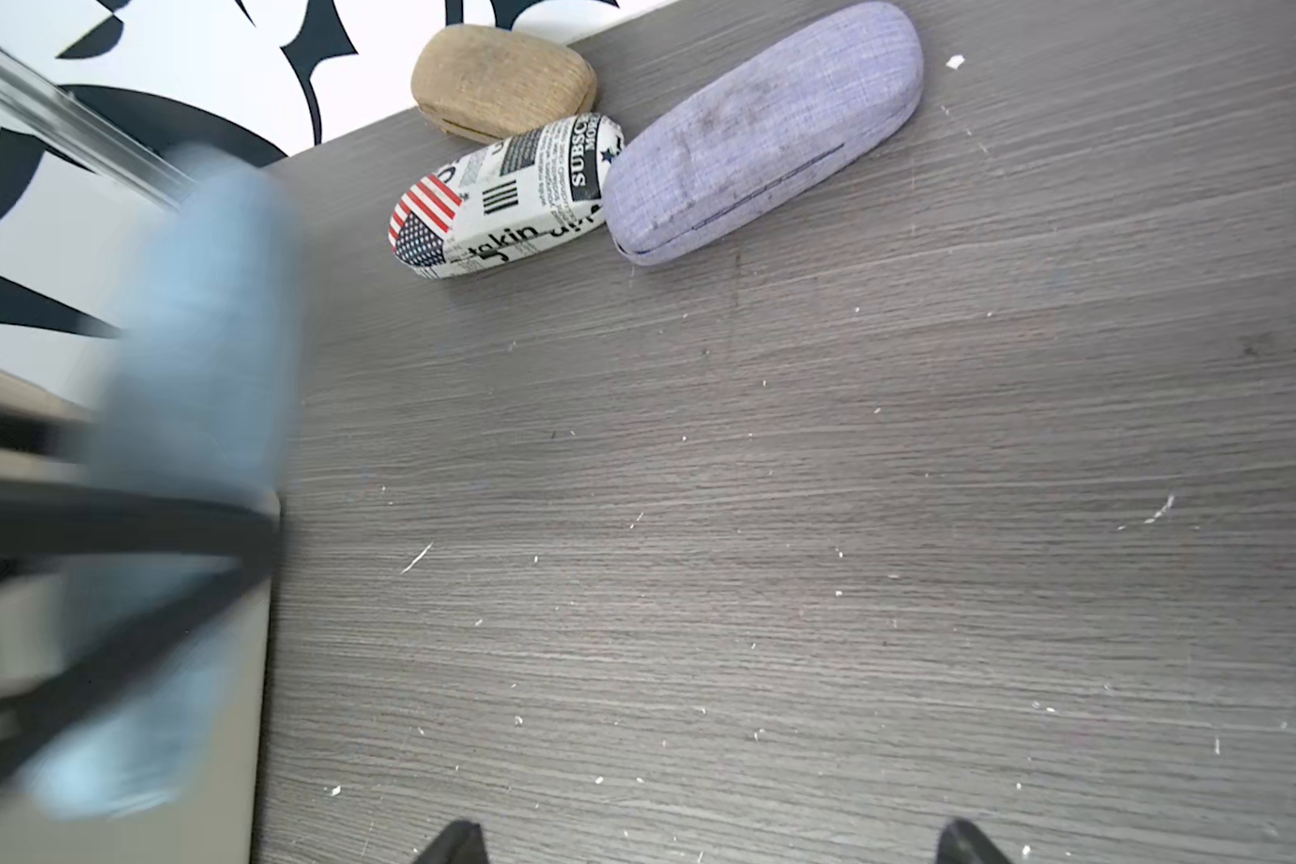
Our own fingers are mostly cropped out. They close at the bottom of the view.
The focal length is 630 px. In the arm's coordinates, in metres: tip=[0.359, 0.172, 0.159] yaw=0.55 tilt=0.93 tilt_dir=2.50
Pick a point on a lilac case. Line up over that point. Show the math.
Lilac case: at (798, 111)
Going straight down, the gripper lands at: (910, 800)
Offset right in the image: about -0.013 m
Offset up in the image: about 0.258 m
Image right, in the arm's axes = (cos(yaw), sin(yaw)) = (cos(0.55), sin(0.55)) = (0.853, 0.523)
Image up, in the arm's axes = (-sin(yaw), cos(yaw)) = (-0.523, 0.853)
Move = offset right * image right + offset up * image up = -0.013 * (0.853, 0.523) + 0.258 * (-0.523, 0.853) = (-0.146, 0.213) m
Goal = tip + move = (0.359, 0.172) + (-0.146, 0.213) = (0.213, 0.385) m
Length of the move = sqrt((-0.146)^2 + 0.213^2) = 0.258 m
Lined up to begin with (within 0.02 m)? 0.258 >= 0.02, so no
